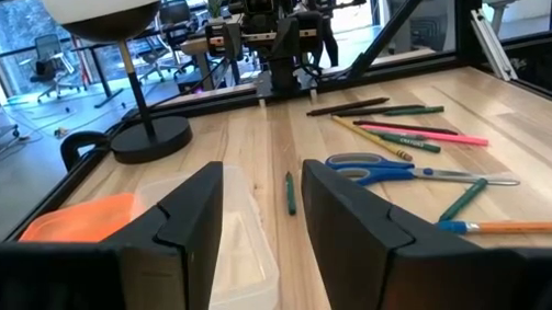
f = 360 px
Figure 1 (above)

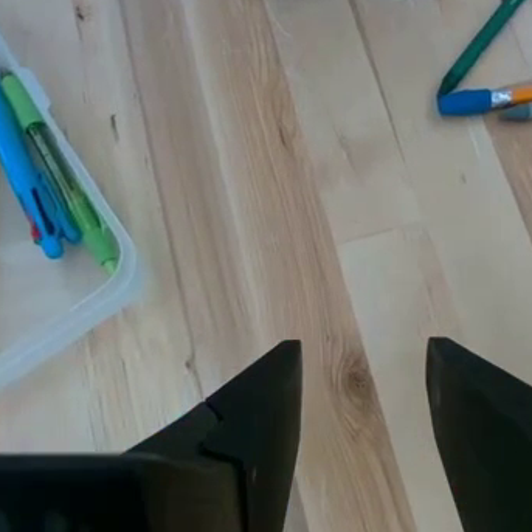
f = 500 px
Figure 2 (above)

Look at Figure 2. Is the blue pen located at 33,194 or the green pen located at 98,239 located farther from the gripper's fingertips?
blue pen
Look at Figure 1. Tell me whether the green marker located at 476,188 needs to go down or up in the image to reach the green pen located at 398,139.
up
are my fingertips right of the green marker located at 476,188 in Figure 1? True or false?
False.
